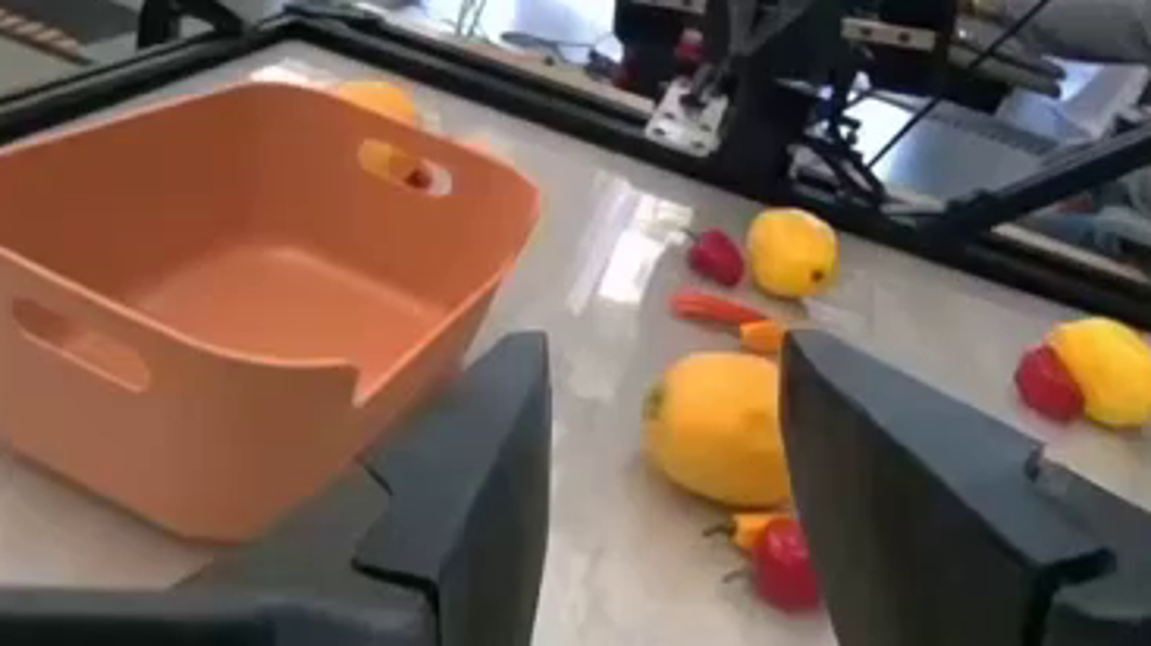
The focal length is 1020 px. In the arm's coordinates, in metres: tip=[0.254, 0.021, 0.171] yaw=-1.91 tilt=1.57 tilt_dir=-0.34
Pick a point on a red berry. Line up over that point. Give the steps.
Red berry: at (785, 569)
Spot straight below the gripper: below the image
Gap right in the image ~ 0.107 m
Gap up in the image ~ 0.187 m
Image right, in the arm's axes = (cos(yaw), sin(yaw)) = (cos(-1.91), sin(-1.91)) = (-0.333, -0.943)
Image up, in the arm's axes = (-sin(yaw), cos(yaw)) = (0.943, -0.333)
Move = gap right * image right + gap up * image up = 0.107 * (-0.333, -0.943) + 0.187 * (0.943, -0.333) = (0.141, -0.163) m
Goal = tip + move = (0.254, 0.021) + (0.141, -0.163) = (0.395, -0.142) m
Distance to move = sqrt(0.141**2 + (-0.163)**2) = 0.216 m
Lined up before the move (within 0.02 m)? 0.216 >= 0.02, so no
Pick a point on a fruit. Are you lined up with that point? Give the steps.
Fruit: at (713, 399)
Spot straight below the gripper: below the image
Gap right in the image ~ 0.077 m
Gap up in the image ~ 0.236 m
Image right, in the arm's axes = (cos(yaw), sin(yaw)) = (cos(-1.91), sin(-1.91)) = (-0.333, -0.943)
Image up, in the arm's axes = (-sin(yaw), cos(yaw)) = (0.943, -0.333)
Move = gap right * image right + gap up * image up = 0.077 * (-0.333, -0.943) + 0.236 * (0.943, -0.333) = (0.197, -0.151) m
Goal = tip + move = (0.254, 0.021) + (0.197, -0.151) = (0.451, -0.130) m
Distance to move = sqrt(0.197**2 + (-0.151)**2) = 0.248 m
Lined up (within 0.02 m)? 0.248 >= 0.02, so no
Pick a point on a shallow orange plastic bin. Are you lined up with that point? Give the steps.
Shallow orange plastic bin: at (221, 290)
Spot straight below the gripper: below the image
Gap right in the image ~ -0.122 m
Gap up in the image ~ 0.294 m
Image right, in the arm's axes = (cos(yaw), sin(yaw)) = (cos(-1.91), sin(-1.91)) = (-0.333, -0.943)
Image up, in the arm's axes = (-sin(yaw), cos(yaw)) = (0.943, -0.333)
Move = gap right * image right + gap up * image up = -0.122 * (-0.333, -0.943) + 0.294 * (0.943, -0.333) = (0.318, 0.017) m
Goal = tip + move = (0.254, 0.021) + (0.318, 0.017) = (0.572, 0.038) m
Distance to move = sqrt(0.318**2 + 0.017**2) = 0.318 m
Lined up (within 0.02 m)? 0.318 >= 0.02, so no
